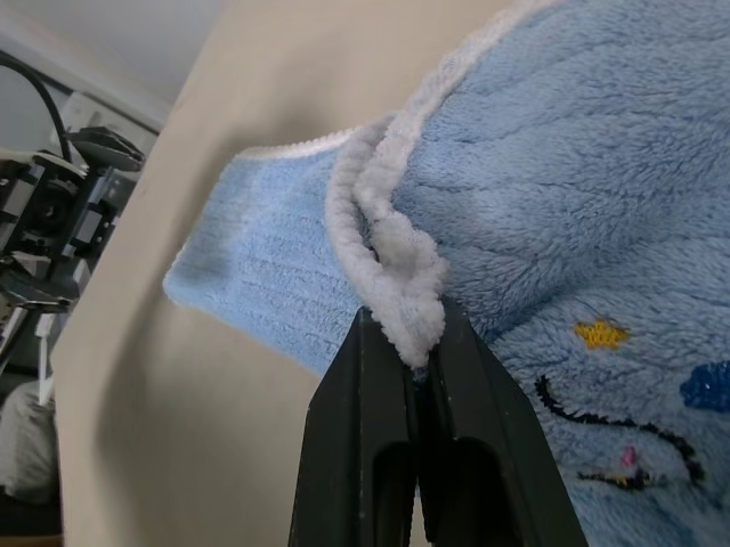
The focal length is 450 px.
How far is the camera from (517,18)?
107mm

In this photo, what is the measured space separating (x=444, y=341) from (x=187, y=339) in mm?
246

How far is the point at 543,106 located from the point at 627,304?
1.77 inches

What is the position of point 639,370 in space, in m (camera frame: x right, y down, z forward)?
(0.046, 0.016, 0.074)

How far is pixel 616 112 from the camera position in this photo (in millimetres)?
84

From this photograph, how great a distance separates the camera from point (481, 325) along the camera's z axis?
0.289ft

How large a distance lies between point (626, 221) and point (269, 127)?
0.271m

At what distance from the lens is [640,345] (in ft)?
0.245

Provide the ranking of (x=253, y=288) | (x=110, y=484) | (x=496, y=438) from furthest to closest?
(x=110, y=484), (x=253, y=288), (x=496, y=438)

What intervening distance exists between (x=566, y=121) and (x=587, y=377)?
51 millimetres

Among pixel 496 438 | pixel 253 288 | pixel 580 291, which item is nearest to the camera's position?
pixel 496 438

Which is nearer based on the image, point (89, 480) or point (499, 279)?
point (499, 279)

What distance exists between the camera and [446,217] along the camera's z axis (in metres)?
0.102

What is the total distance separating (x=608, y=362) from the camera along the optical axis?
0.251ft

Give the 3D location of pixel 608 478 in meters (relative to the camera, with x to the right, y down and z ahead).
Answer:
(0.041, 0.034, 0.073)

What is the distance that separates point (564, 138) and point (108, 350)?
1.383ft

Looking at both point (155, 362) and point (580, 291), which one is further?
point (155, 362)

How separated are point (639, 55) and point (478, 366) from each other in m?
0.067

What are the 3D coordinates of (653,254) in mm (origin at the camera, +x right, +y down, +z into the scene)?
(52, -3, 79)

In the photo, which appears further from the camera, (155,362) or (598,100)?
(155,362)

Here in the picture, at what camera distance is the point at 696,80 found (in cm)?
7.8

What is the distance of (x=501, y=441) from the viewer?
61mm

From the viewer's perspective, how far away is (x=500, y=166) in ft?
0.324
